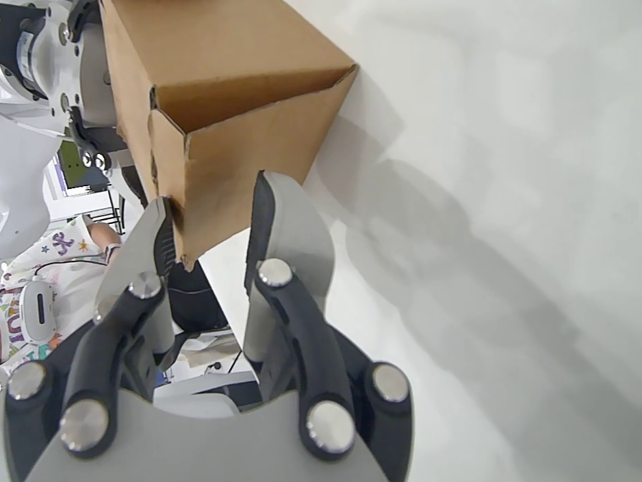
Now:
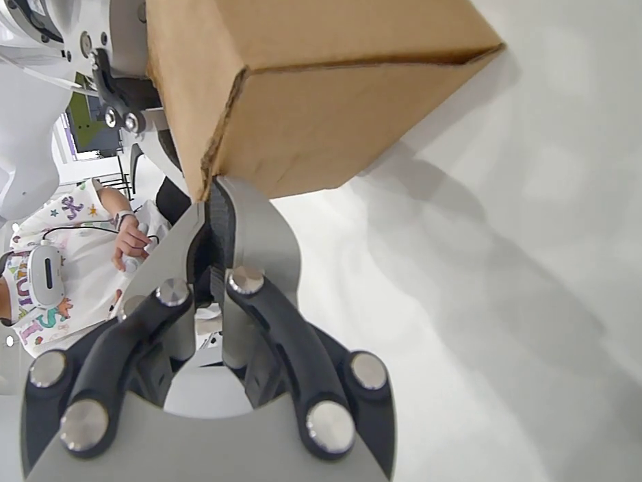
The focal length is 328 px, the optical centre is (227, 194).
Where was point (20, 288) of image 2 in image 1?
[12, 325]
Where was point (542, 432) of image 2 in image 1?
[438, 408]
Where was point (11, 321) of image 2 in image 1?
[1, 359]
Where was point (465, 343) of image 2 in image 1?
[379, 339]
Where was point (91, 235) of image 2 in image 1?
[82, 269]
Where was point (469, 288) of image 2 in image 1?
[375, 294]
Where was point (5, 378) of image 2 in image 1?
out of view
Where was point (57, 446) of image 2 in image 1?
on the gripper
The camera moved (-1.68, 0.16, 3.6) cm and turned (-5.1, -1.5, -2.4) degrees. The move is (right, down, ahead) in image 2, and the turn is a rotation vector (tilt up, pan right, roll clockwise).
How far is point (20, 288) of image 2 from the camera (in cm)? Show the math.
In image 1: (12, 325)
Lens distortion: too large to triangulate
Depth ≈ 78.6 cm
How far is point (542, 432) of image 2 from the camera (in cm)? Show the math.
In image 1: (438, 408)
Lens distortion: too large to triangulate
Depth ≈ 9.3 cm
